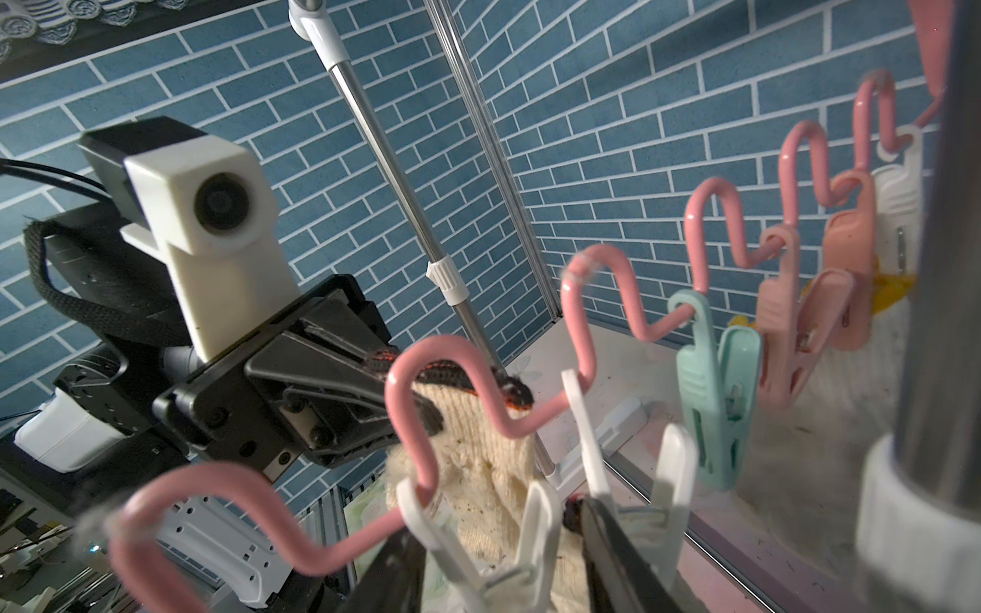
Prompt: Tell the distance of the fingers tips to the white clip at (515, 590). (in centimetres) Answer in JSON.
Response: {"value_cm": 1.8}

